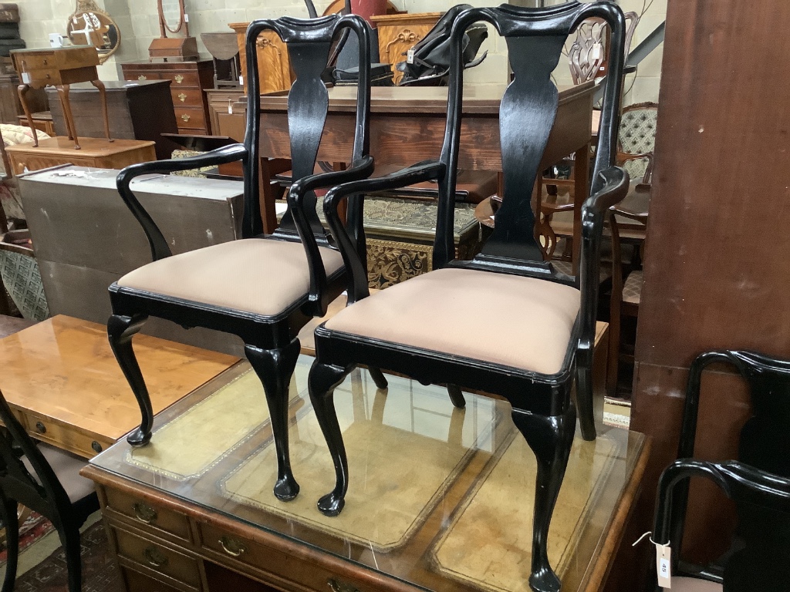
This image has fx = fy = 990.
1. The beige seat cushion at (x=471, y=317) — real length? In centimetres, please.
around 48 cm
